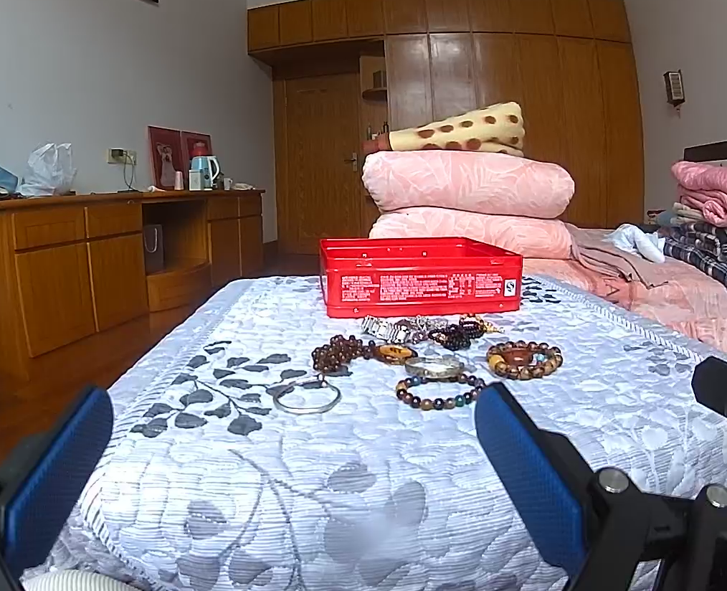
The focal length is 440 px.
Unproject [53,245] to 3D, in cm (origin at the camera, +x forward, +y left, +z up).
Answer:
(137.4, 117.3, 17.7)

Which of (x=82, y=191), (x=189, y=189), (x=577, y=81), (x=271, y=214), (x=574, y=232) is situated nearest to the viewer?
(x=574, y=232)

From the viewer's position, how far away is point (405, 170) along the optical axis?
4.159ft

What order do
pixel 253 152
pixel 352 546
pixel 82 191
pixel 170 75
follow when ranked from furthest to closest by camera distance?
pixel 253 152 → pixel 170 75 → pixel 82 191 → pixel 352 546

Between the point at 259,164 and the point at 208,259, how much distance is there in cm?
195.3

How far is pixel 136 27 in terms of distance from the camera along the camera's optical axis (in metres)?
2.189

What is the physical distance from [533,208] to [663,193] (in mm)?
2572

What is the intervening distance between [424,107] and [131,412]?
3743 millimetres

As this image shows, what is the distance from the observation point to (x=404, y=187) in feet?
4.195

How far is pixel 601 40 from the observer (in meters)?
3.020

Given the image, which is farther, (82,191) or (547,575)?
(82,191)

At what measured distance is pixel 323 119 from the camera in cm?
424.3

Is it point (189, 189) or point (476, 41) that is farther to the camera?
point (476, 41)

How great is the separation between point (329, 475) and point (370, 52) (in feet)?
13.991

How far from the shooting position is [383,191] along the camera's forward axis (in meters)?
1.308

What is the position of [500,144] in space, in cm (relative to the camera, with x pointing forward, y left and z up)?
(129.0, -44.2, 46.2)

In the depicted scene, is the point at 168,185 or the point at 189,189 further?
the point at 168,185

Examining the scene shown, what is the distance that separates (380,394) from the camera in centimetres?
31.3

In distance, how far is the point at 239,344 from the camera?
0.407 m

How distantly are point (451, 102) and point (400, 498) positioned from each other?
3776 mm

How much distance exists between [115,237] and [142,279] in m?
0.269

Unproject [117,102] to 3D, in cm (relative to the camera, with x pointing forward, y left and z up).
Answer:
(215.9, 144.2, 115.3)

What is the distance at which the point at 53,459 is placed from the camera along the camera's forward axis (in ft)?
0.223
